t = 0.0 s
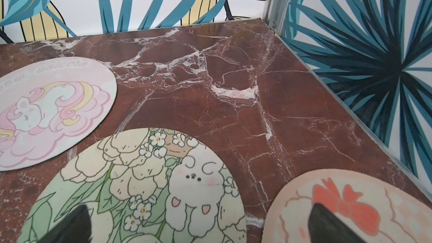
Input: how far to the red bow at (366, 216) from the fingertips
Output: 18.1 cm.
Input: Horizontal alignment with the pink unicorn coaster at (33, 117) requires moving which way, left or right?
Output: Left.
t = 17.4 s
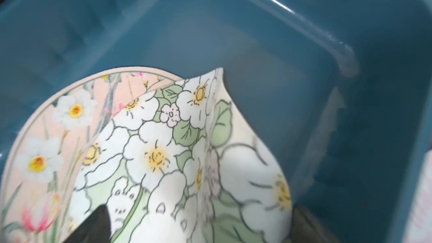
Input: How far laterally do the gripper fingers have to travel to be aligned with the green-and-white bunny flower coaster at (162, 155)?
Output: Left: 2.8 cm.
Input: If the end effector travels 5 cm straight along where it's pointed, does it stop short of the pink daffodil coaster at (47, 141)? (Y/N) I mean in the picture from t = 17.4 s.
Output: Y.
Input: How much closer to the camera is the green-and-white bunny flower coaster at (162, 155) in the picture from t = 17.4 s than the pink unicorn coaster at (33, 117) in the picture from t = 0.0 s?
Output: 9.4 cm.
